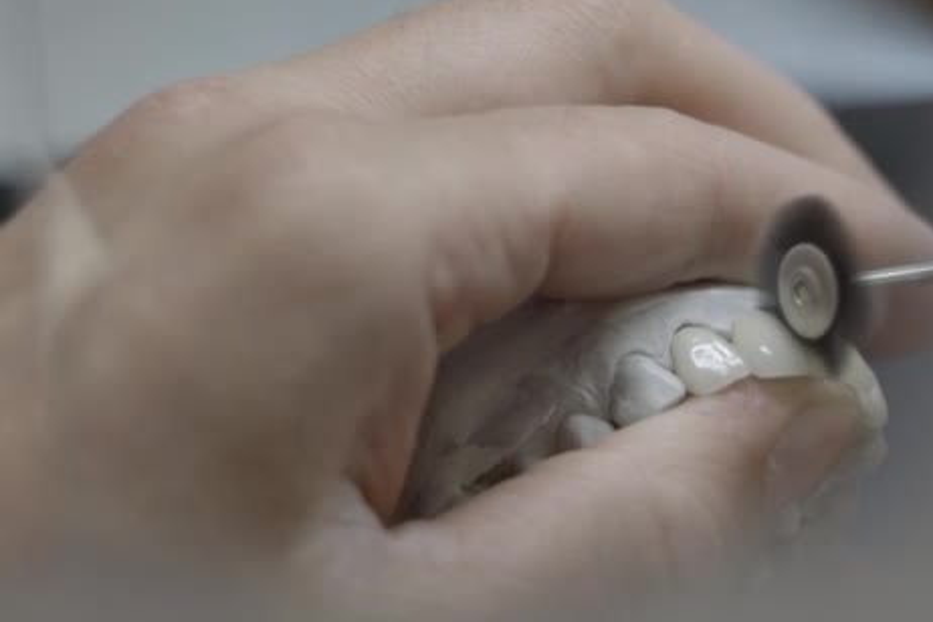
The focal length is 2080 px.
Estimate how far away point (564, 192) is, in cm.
23.6
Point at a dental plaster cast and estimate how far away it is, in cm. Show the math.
Location: (608, 384)
Edge pixels: (427, 417), (851, 348)
Apparent size = sqrt((851 - 427)^2 + (417 - 348)^2) = 430 px
Physical size ≈ 5.0 cm
Distance = focal length * physical size / apparent size = 2080 * 5.0 / 430 = 24.2 cm
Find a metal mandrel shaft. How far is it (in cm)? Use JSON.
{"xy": [917, 273], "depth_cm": 23.9}
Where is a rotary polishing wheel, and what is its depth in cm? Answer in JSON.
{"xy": [851, 295], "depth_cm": 23.3}
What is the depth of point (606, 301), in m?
0.249
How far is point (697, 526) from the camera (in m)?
0.228
